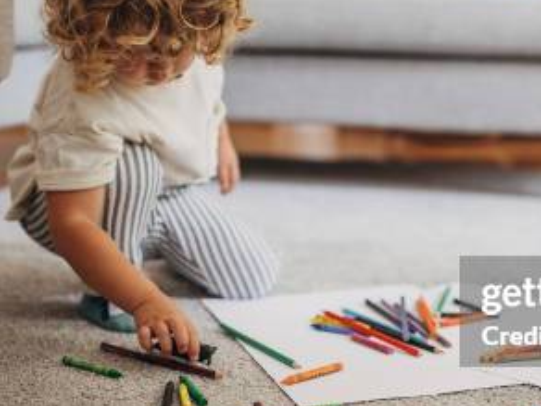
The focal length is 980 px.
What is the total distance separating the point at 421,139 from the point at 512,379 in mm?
2119

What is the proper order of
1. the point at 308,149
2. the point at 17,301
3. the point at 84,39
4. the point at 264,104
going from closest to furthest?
the point at 84,39 < the point at 17,301 < the point at 264,104 < the point at 308,149

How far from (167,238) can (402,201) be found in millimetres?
815

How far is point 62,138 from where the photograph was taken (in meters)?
1.08

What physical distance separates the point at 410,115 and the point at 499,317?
89cm

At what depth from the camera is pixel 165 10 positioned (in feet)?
3.25

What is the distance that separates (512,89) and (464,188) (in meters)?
0.30

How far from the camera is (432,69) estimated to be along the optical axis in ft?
6.50

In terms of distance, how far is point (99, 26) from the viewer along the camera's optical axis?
3.25 feet

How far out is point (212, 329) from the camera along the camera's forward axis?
117 cm

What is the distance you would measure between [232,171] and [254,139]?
169 cm

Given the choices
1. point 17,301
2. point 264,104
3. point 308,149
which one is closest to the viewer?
point 17,301

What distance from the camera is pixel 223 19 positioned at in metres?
1.03

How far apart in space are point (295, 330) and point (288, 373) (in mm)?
143

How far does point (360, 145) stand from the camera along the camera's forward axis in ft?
9.86

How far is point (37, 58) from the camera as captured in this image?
6.87ft

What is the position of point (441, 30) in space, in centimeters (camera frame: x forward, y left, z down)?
(192, -34, -34)

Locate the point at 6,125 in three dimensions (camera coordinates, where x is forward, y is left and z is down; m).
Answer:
(2.02, 0.52, -0.16)

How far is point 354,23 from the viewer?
1970 millimetres

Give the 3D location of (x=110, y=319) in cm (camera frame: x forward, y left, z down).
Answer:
(117, 18, 14)

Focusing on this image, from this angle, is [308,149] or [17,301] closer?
[17,301]

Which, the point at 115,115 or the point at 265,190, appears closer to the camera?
the point at 115,115

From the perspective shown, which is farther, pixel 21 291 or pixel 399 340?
pixel 21 291
